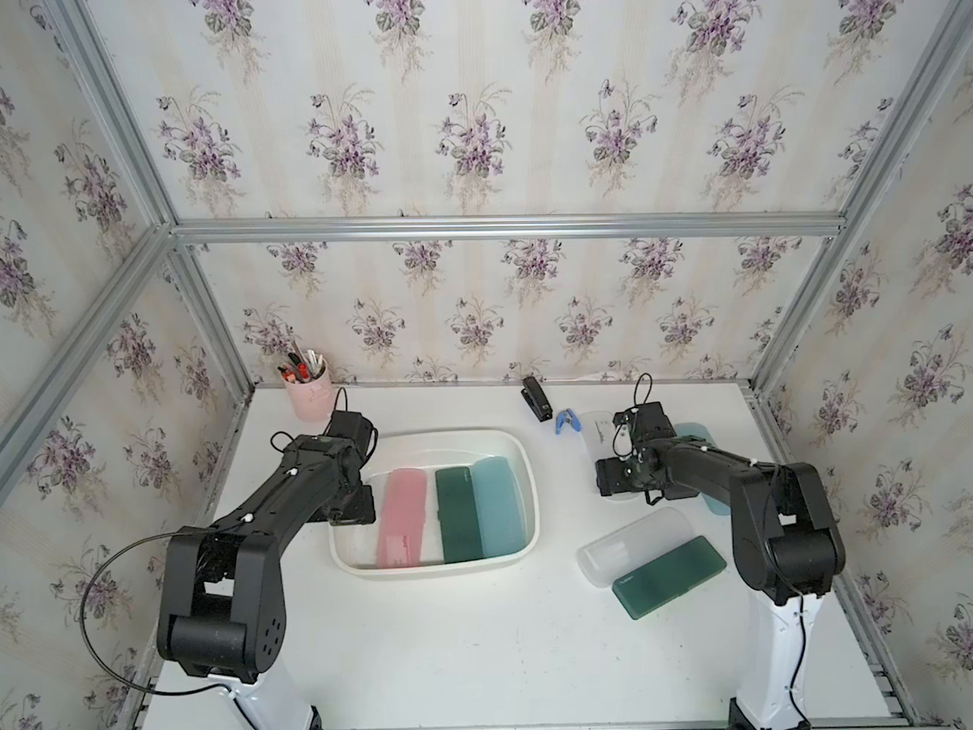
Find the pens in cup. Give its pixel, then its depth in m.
(296, 369), 1.083 m
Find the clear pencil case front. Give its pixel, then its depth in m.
(604, 560), 0.942 m
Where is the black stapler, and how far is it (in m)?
(532, 390), 1.170 m
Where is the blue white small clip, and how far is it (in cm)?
(567, 415), 115.6 cm
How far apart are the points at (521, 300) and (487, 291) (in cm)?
7.4
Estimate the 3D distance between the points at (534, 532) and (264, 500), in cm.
47.7
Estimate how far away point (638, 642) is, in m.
0.869
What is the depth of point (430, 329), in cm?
116.5
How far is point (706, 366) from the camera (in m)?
1.260
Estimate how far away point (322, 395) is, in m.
1.103
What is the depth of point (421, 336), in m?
1.178
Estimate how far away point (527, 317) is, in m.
1.151
